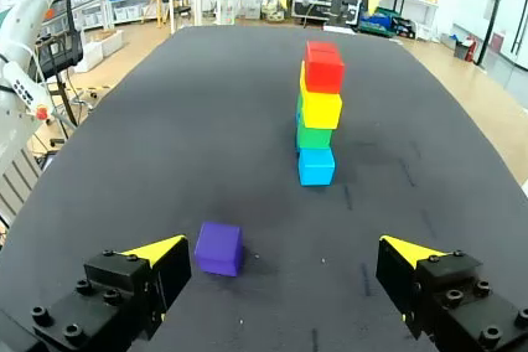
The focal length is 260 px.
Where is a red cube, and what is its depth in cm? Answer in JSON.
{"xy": [325, 70], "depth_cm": 22.0}
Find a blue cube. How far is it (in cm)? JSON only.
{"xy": [316, 162], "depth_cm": 25.2}
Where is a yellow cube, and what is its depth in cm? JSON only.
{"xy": [322, 108], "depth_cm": 23.2}
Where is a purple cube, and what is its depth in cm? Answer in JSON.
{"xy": [220, 249], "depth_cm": 17.3}
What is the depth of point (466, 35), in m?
3.91
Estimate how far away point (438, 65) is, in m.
3.09
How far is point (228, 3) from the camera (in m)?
2.80
